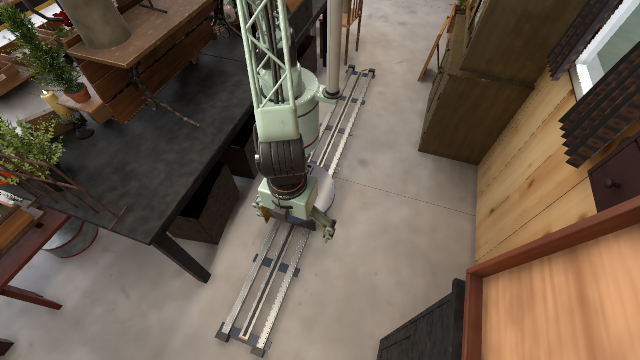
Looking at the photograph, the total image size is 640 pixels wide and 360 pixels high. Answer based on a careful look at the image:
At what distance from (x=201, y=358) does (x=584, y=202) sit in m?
1.979

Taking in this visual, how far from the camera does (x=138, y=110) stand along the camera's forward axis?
1662mm

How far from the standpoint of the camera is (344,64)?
125.48 inches

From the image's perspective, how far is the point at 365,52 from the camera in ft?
10.961

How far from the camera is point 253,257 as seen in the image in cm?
192.8

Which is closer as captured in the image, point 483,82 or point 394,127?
point 483,82

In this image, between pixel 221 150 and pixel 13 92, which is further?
pixel 13 92

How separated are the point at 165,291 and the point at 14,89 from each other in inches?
120.93

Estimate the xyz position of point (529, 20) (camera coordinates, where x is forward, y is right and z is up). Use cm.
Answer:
(149.7, 111.2, 84.7)

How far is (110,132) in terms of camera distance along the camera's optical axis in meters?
1.565

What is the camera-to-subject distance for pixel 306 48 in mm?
2980

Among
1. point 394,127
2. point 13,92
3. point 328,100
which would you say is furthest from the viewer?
point 13,92

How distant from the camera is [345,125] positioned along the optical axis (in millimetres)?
2646

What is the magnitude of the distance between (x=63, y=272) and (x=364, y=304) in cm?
200.0

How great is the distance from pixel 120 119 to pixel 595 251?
1.802 meters

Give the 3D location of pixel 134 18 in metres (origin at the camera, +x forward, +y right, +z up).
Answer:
(1.216, -0.800, 0.697)

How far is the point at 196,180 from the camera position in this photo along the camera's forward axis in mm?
1390

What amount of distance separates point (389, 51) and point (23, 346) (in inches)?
155.68

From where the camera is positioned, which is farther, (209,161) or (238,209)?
(238,209)

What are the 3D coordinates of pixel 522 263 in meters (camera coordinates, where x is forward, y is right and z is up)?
(0.558, 0.401, -0.165)

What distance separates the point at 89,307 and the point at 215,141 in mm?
1350

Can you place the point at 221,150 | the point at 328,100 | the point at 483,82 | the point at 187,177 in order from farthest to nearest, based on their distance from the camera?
the point at 483,82, the point at 221,150, the point at 187,177, the point at 328,100

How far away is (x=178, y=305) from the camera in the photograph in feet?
5.764
